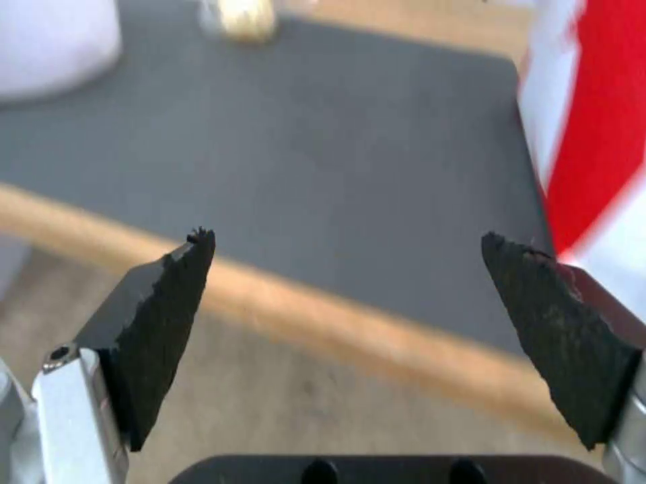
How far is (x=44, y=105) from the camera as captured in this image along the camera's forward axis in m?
0.337

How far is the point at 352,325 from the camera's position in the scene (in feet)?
0.680

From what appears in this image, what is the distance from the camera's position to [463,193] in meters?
0.288

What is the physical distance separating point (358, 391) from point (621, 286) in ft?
3.007

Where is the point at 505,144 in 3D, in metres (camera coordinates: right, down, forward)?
(0.190, -0.078, 0.340)

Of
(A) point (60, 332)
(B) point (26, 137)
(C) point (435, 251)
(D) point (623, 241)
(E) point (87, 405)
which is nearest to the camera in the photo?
(E) point (87, 405)

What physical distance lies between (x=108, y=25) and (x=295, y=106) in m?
0.223

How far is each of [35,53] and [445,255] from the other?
39.5 centimetres

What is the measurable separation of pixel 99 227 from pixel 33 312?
3.891ft

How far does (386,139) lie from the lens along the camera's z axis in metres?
0.333

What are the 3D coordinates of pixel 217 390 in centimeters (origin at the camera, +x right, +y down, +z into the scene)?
(-32.5, 33.9, 100.3)

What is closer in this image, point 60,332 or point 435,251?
point 435,251

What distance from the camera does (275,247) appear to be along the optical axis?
238mm

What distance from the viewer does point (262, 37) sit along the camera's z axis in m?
0.456

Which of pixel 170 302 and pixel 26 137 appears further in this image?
pixel 26 137

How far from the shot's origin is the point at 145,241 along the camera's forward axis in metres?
0.234

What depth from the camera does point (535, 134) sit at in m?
0.243

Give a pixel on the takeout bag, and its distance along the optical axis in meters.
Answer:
[592,134], 0.181 meters
